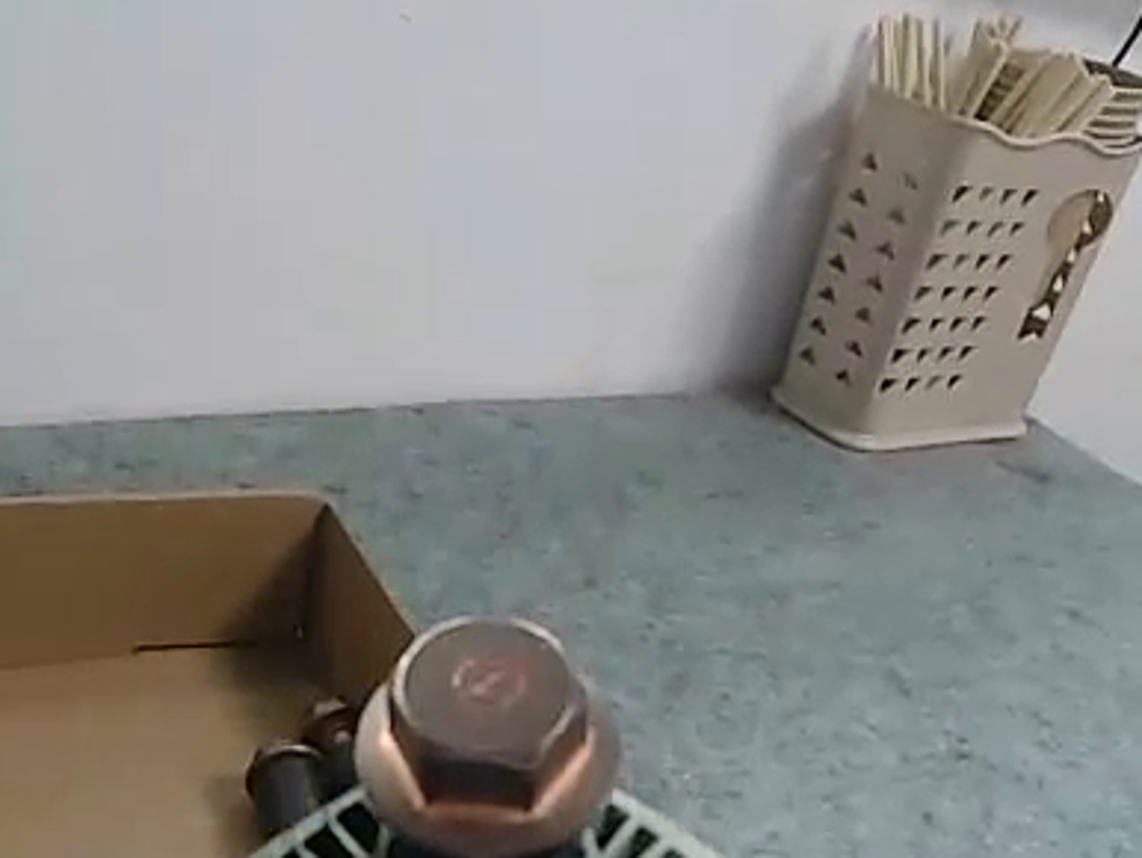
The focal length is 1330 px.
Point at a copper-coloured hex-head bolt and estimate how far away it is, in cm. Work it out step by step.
Position in the image: (486, 741)
Endpoints: (412, 649), (555, 845)
Span in the image = sqrt((555 - 412)^2 + (845 - 649)^2) = 243 px
True span: about 1.9 cm
Depth = focal length * true span / span in the image = 1330 * 1.9 / 243 = 10.4 cm
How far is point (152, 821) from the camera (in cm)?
34.0
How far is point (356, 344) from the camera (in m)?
0.567
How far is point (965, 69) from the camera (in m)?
0.658
